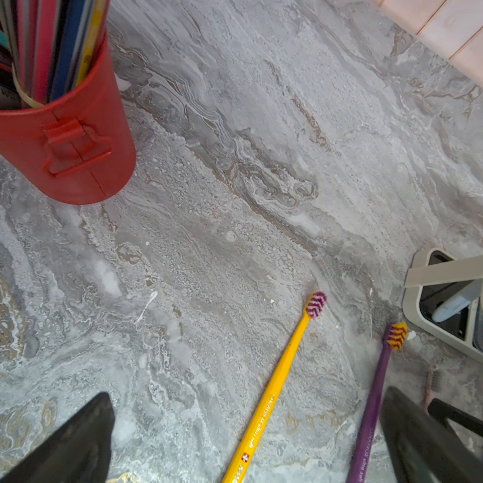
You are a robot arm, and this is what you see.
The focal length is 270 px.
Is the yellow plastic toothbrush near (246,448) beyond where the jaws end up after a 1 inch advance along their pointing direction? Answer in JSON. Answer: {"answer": true}
